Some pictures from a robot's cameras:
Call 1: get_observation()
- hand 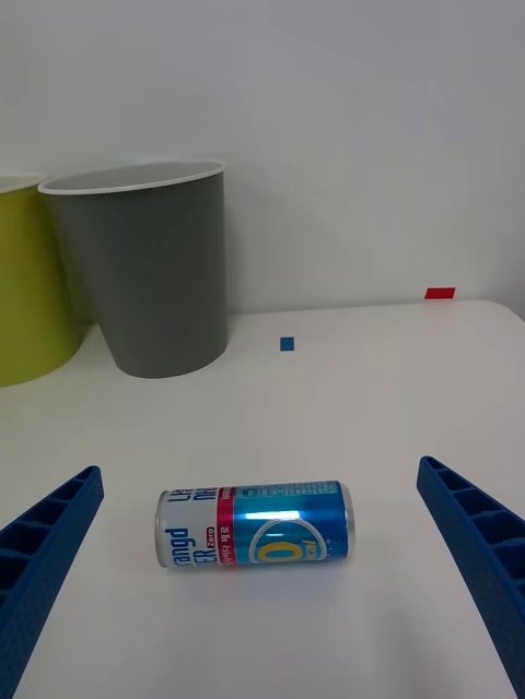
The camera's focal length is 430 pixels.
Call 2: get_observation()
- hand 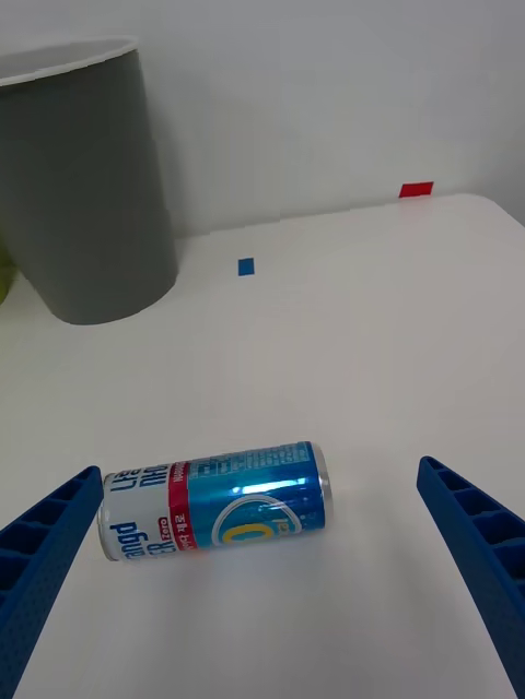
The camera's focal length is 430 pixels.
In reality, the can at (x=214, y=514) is 2.1 inches wide.
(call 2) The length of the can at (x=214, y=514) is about 5.3 inches.
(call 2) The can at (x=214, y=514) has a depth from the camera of 9.5 inches.
